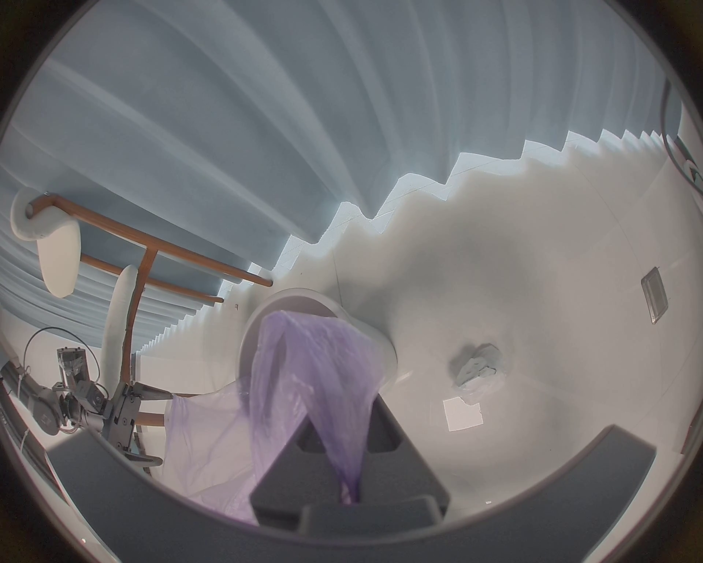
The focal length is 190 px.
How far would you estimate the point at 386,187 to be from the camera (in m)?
0.470

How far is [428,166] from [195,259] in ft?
2.150

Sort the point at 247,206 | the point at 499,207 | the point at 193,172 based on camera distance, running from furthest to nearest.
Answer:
1. the point at 247,206
2. the point at 499,207
3. the point at 193,172

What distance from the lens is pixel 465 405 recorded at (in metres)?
0.300

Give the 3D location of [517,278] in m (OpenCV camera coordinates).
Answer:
(0.356, -0.008, 0.324)

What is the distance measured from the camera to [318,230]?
530 millimetres

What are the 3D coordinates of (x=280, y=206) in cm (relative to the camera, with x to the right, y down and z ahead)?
(-16.4, -17.6, 41.1)

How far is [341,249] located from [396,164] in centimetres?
28.4

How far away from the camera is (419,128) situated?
32.3 centimetres

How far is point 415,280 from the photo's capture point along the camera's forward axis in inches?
16.89

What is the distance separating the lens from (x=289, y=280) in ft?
2.019

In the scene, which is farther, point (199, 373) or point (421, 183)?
point (199, 373)

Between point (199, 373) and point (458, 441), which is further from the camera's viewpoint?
point (199, 373)

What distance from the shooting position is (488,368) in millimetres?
240

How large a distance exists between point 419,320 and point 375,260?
0.620 ft

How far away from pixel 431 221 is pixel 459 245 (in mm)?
99

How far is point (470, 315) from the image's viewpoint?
351 mm

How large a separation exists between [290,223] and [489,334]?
51.9cm

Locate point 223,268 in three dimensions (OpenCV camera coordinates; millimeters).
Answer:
(-375, -40, 498)

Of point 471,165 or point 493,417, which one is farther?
point 471,165

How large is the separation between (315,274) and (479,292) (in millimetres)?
442

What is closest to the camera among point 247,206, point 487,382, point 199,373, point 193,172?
point 487,382

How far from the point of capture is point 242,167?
0.995 ft
